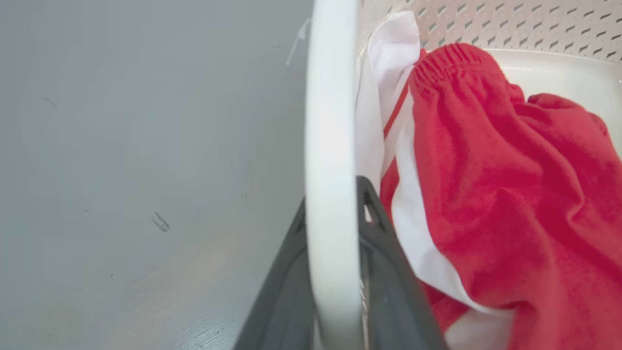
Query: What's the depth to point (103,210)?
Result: 0.261 m
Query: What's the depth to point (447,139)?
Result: 0.144 m
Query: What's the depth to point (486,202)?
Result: 0.137 m
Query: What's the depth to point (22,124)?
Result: 0.297 m
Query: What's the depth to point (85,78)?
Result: 0.299 m
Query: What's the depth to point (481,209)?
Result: 0.137 m
